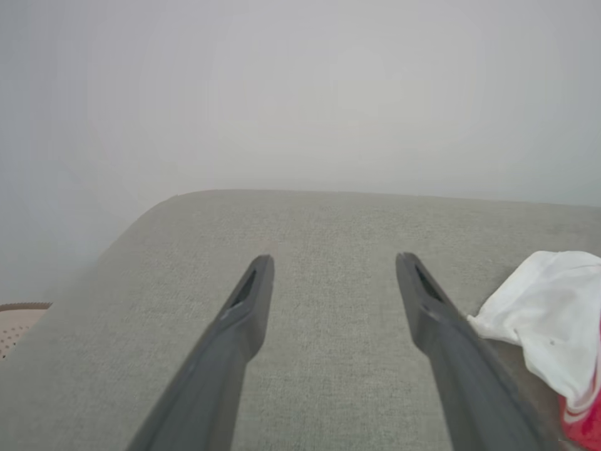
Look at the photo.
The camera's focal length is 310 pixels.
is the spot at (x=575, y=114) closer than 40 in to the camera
yes
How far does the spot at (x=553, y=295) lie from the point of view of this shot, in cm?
21.5 cm
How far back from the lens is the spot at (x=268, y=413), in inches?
8.4 in
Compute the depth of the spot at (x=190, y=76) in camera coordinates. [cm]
55.1 cm
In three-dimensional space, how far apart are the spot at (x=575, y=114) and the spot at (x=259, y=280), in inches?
27.7 in
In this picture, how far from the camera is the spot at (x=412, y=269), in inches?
3.5 in
